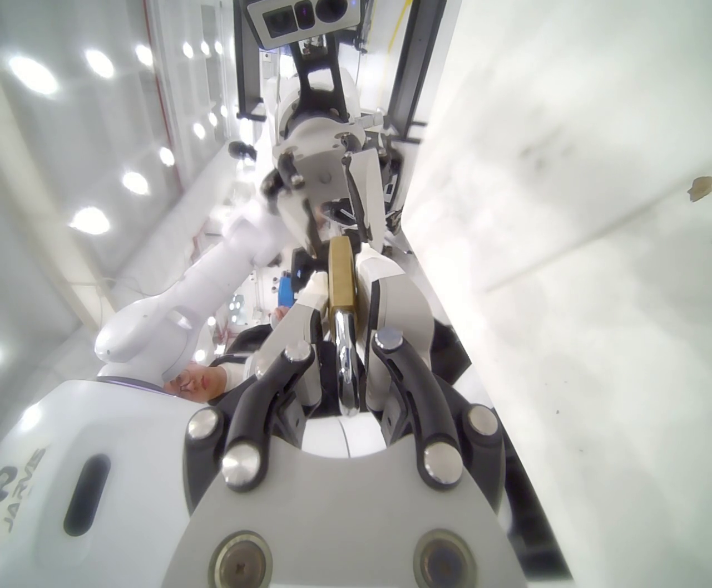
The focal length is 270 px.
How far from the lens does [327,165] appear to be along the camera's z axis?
0.619 feet

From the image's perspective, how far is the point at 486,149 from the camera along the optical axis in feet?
1.017

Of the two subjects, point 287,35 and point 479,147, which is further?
point 479,147

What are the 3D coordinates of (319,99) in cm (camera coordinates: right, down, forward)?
(-2.5, -15.8, 22.5)

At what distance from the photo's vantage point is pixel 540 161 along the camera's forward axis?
0.235m

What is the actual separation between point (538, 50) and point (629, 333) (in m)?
0.264

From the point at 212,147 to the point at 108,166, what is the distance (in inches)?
89.55

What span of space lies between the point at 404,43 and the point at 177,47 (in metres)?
4.243

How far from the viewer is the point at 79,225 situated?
281.1cm

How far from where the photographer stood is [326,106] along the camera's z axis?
230 mm

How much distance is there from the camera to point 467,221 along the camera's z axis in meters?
0.346

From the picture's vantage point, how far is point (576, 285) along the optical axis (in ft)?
0.656

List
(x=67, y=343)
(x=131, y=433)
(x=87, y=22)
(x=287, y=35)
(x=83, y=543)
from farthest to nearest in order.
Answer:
1. (x=67, y=343)
2. (x=87, y=22)
3. (x=131, y=433)
4. (x=83, y=543)
5. (x=287, y=35)

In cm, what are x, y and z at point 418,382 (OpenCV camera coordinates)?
(1.9, 2.6, 7.0)

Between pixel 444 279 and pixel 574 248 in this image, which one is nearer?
pixel 574 248

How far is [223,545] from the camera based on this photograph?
0.047 m

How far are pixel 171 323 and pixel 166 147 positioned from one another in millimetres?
4783

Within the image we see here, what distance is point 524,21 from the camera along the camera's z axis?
248 mm

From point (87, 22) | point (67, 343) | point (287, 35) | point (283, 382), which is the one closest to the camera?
point (283, 382)

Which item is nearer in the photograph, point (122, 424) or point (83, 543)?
point (83, 543)

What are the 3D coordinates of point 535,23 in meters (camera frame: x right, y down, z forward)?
(0.184, -0.254, 0.235)

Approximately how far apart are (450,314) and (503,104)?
0.855ft

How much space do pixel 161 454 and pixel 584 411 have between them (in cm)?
39.5
